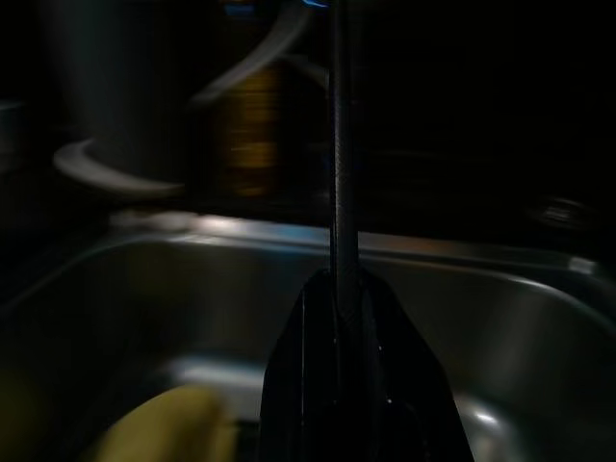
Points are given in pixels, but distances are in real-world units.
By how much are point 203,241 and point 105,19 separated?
21.9 cm

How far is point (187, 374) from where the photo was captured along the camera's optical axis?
447 mm

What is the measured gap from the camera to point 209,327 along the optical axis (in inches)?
17.37

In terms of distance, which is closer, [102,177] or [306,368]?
[306,368]

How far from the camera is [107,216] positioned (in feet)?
1.381

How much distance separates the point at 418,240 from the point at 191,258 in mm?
236

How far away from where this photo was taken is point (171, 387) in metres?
0.440

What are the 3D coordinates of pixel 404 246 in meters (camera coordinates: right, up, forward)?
(0.096, -0.021, 0.389)

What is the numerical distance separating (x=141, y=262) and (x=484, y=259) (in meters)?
0.348

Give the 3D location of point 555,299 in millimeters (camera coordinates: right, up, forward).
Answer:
(221, -66, 346)

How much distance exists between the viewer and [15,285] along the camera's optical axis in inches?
12.47

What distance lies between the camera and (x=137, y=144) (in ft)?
1.293

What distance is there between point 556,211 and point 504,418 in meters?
0.216

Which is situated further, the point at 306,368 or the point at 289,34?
the point at 289,34

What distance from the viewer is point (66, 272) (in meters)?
0.355

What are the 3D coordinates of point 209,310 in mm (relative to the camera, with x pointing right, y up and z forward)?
(-110, -93, 433)

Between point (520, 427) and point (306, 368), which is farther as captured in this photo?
point (520, 427)

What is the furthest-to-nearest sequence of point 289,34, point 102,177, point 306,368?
point 102,177, point 289,34, point 306,368

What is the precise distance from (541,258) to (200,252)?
33.9 cm

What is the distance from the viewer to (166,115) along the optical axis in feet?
1.300

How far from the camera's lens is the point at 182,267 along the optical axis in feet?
1.370

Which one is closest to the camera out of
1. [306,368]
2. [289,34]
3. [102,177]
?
[306,368]

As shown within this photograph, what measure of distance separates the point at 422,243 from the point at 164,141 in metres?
0.284
